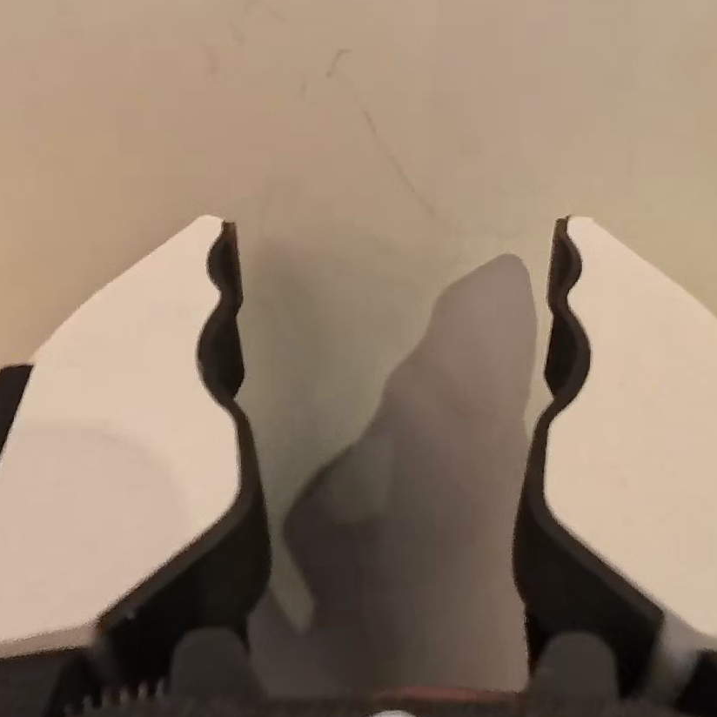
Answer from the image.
Input: quick check: the spot at pixel (190,412) or the spot at pixel (340,547) closer to cam?
Output: spot at pixel (190,412)
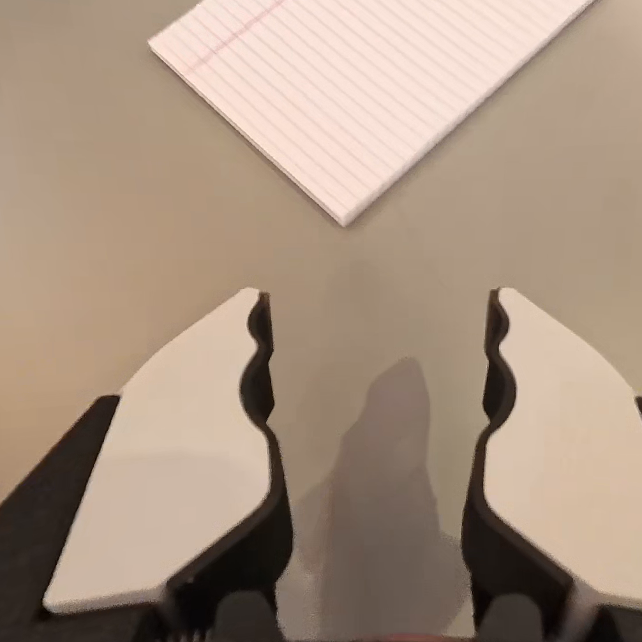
Input: quick check: the spot at pixel (360,628) or the spot at pixel (541,81) closer to cam?
Output: spot at pixel (360,628)
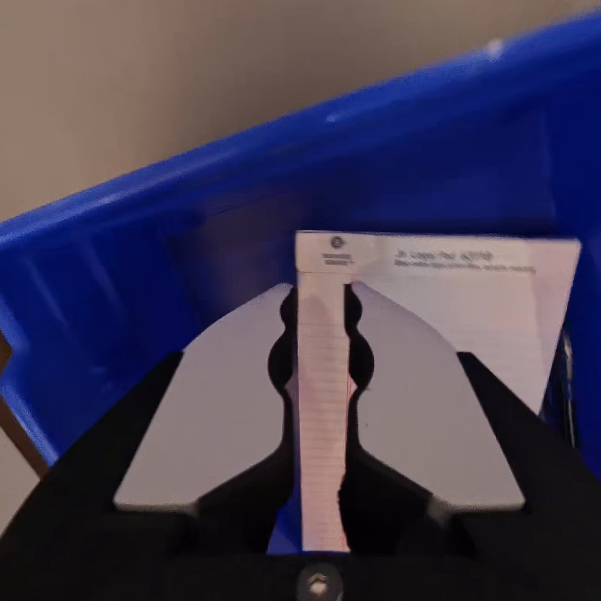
Input: quick check: the spot at pixel (88,230) or the white lined notepad at pixel (464,304) closer to cam?
Output: spot at pixel (88,230)
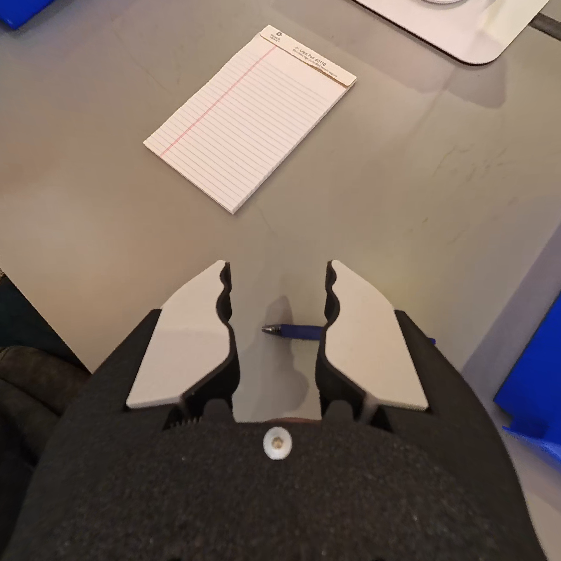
Input: quick check: the spot at pixel (489,307) or the white board at pixel (449,27) closer to cam?
Output: spot at pixel (489,307)
